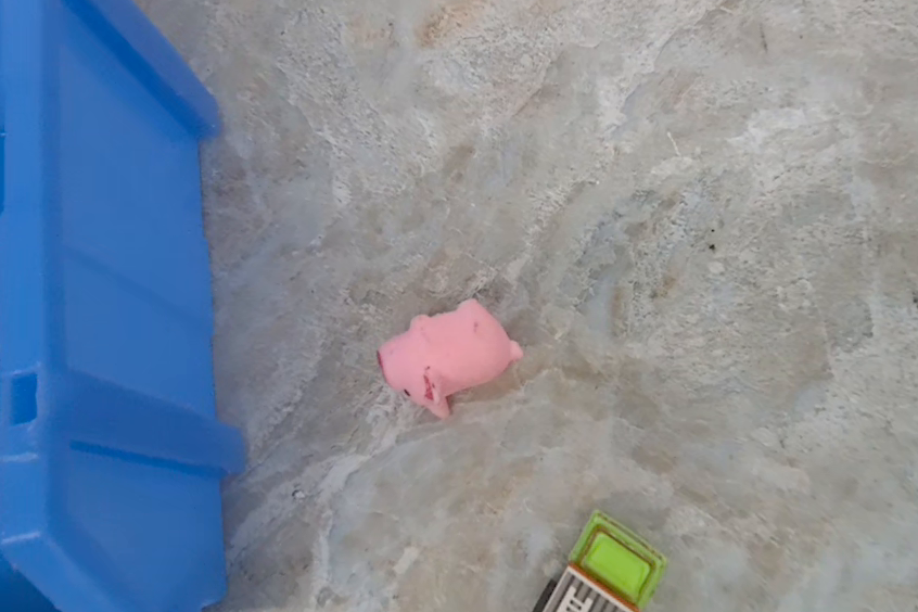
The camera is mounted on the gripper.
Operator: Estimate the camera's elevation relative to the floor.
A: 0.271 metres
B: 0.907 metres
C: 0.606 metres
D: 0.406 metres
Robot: A
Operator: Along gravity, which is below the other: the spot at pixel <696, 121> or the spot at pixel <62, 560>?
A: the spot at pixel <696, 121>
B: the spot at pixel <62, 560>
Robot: A
